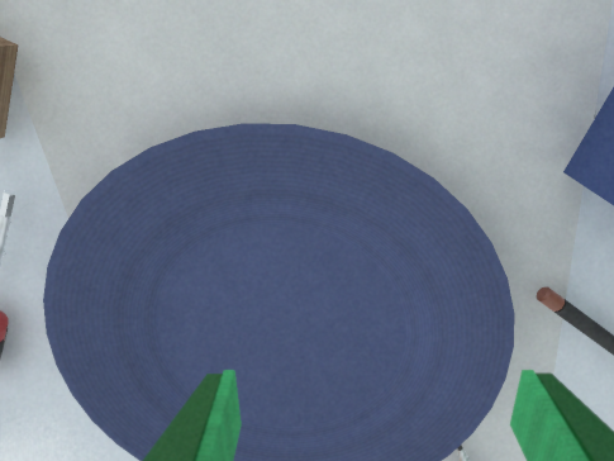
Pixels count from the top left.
> What is the Euclidean distance from the gripper fingertips to the plate located at (285, 300) in metres? Just the number.
0.102
> What's the lateral misalignment of the pen located at (593, 329) relative to the jaws in metres?
right by 0.103
> Work out whether, in its camera frame, the gripper shifts up or down to point straight at pixel (8, 188).
up
> what sideways move puts the gripper in line with pixel (8, 188) in metres?
left by 0.138
